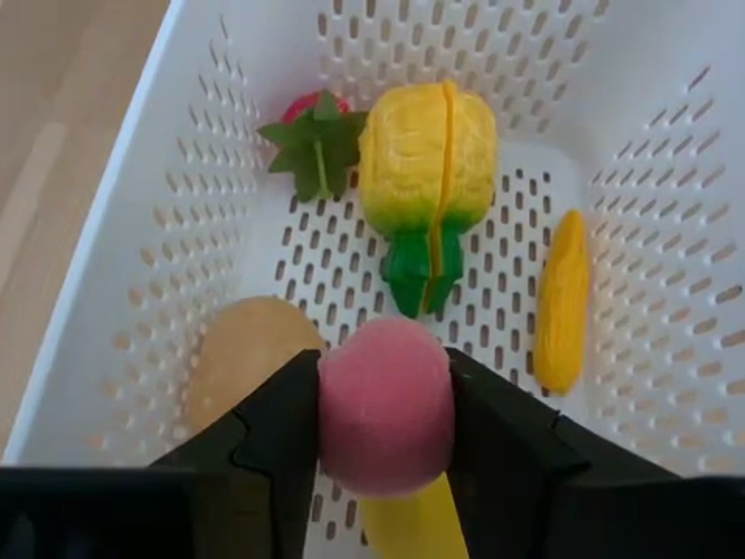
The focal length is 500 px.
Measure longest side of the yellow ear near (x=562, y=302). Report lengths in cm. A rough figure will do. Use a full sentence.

In the real world, the longest dimension of the yellow ear near (x=562, y=302) is about 7 cm.

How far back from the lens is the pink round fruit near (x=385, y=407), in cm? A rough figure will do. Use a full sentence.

In camera coordinates, the pink round fruit near (x=385, y=407) has a depth of 9 cm.

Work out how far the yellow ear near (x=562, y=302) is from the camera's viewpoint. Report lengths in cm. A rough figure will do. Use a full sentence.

The yellow ear near (x=562, y=302) has a depth from the camera of 17 cm.

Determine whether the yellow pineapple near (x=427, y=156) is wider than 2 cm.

yes

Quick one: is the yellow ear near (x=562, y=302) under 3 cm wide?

yes

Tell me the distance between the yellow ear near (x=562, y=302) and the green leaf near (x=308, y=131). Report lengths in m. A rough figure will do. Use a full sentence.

The 3D distance between the yellow ear near (x=562, y=302) and the green leaf near (x=308, y=131) comes to 0.11 m.

